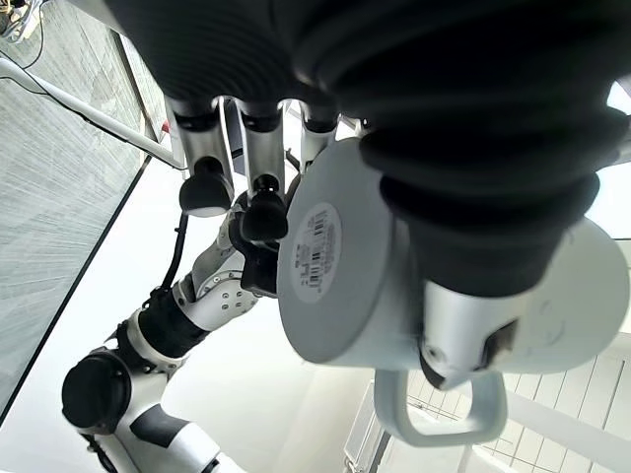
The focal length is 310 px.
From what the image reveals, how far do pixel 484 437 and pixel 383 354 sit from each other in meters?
0.085

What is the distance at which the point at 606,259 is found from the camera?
0.102 m

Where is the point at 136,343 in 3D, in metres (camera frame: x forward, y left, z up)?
(0.306, 0.186, -0.090)

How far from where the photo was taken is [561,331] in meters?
0.106

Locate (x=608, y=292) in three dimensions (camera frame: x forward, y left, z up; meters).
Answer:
(0.103, -0.097, -0.013)

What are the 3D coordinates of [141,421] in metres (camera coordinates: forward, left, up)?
(0.321, 0.191, -0.176)

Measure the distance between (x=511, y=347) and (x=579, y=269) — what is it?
3.9cm

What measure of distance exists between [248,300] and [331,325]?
0.685 ft

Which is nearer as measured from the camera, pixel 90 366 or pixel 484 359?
pixel 484 359

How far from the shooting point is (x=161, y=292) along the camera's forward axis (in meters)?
0.309

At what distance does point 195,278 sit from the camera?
0.942 feet

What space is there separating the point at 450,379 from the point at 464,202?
2.43 inches

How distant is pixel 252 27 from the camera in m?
0.061

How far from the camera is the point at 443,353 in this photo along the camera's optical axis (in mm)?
87

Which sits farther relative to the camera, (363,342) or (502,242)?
(363,342)

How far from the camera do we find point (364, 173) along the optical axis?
0.302 ft

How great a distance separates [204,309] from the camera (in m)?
0.294

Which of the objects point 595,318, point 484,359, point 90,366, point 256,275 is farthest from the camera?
point 90,366

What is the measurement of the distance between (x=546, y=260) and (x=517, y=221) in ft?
0.054

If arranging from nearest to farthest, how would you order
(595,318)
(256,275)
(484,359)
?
1. (484,359)
2. (595,318)
3. (256,275)

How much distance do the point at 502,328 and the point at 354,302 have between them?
3.9cm

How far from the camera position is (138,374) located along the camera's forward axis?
12.22 inches

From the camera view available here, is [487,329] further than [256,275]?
No
